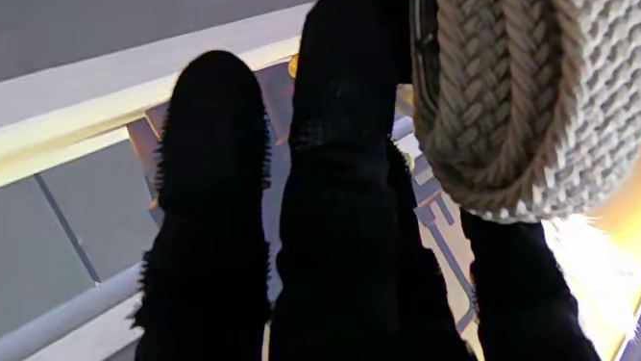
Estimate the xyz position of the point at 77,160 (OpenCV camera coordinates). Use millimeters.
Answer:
(-169, -17, 412)

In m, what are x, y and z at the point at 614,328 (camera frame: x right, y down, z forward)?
(0.399, 0.203, 0.676)

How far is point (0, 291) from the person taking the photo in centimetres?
37.4

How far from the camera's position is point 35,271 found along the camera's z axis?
384 mm

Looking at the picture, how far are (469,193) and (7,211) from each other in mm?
366

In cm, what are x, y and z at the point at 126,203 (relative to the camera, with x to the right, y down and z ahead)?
(-13.7, 1.5, 42.0)

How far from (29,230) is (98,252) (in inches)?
1.72

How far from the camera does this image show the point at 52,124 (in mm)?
411

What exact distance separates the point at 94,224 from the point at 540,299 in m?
0.355

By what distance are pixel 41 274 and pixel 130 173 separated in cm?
8.6

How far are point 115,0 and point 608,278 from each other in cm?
68.9

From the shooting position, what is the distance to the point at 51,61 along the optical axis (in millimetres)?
424

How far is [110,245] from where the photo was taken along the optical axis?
40.7cm

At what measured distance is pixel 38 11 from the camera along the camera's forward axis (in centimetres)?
43.1

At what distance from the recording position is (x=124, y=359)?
1.289 feet

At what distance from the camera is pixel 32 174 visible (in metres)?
0.398

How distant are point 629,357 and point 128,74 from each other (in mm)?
694

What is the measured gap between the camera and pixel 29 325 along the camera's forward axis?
0.375 metres
